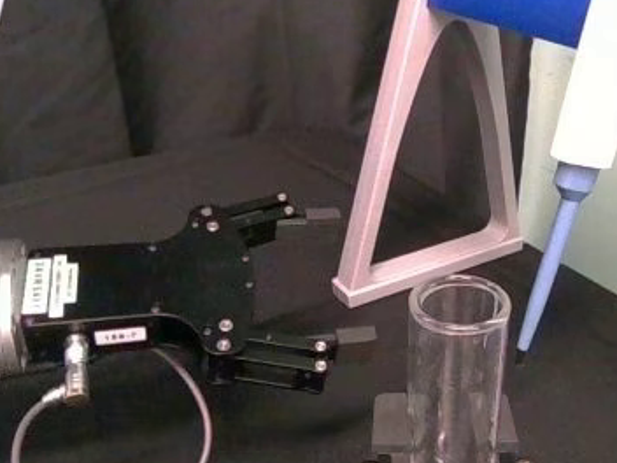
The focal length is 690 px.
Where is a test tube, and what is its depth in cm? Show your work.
Position in the image: (461, 311)
Endpoints: (409, 413), (499, 416)
Span in pixels = √((499 - 409)² + (416 - 413)²) = 90 px
True span ≈ 1.8 cm
Depth = focal length · true span / span in pixels = 690 · 1.8 / 90 = 13.8 cm
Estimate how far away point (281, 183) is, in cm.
67.4
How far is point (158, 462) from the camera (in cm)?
36.1
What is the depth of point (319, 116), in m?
0.812
